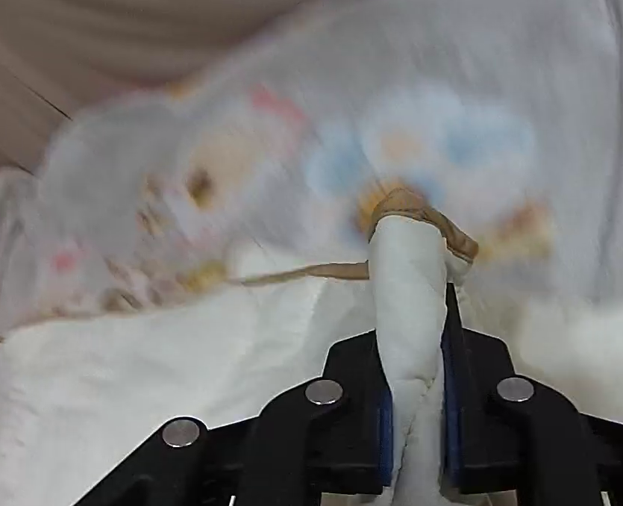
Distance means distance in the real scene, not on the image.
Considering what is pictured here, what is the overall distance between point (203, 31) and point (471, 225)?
469mm

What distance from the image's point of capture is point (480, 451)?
0.231ft

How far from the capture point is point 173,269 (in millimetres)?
413

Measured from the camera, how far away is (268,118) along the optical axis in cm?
42.0

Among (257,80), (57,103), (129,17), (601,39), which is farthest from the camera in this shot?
(57,103)

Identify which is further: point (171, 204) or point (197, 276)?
point (171, 204)

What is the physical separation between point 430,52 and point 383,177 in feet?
0.394

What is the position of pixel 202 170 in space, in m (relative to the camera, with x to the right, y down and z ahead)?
(-0.113, -0.080, 0.460)

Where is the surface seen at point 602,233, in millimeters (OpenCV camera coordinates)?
(141, -6, 195)

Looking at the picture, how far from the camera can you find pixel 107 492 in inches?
2.55

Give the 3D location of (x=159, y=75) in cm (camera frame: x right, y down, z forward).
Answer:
(-23.6, -24.9, 62.7)

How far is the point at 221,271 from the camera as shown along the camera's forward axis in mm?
372

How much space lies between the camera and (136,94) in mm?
648

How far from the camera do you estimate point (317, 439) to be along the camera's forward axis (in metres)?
0.079

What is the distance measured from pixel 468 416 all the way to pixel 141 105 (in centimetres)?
67.1

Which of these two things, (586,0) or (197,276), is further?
(197,276)

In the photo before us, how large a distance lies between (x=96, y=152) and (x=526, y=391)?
2.267ft

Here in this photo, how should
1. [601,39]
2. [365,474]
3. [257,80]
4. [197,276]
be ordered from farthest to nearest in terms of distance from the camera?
[257,80], [197,276], [601,39], [365,474]

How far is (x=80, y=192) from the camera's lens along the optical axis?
2.049 ft

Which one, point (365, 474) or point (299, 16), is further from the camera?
point (299, 16)

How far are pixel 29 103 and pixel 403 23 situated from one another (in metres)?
0.687

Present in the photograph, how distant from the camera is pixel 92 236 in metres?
0.555

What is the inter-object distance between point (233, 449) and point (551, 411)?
0.186 feet
